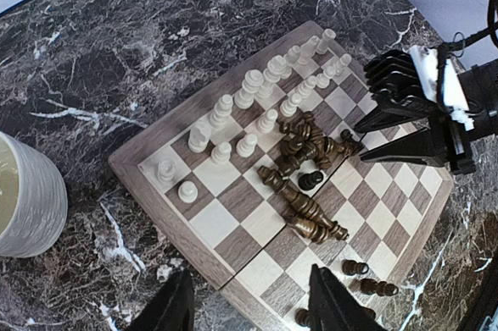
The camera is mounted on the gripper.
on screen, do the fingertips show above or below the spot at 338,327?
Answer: Above
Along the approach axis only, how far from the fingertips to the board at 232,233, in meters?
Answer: 0.112
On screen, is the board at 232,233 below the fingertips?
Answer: No
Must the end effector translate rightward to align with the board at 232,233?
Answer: No
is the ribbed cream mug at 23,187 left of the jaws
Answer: Yes
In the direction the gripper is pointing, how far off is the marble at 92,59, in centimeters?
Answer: 22.6
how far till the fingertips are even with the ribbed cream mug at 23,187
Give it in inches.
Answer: 2.3
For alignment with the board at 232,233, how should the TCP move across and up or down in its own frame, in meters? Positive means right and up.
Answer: (-0.013, -0.084)
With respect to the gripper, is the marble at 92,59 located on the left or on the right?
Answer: left
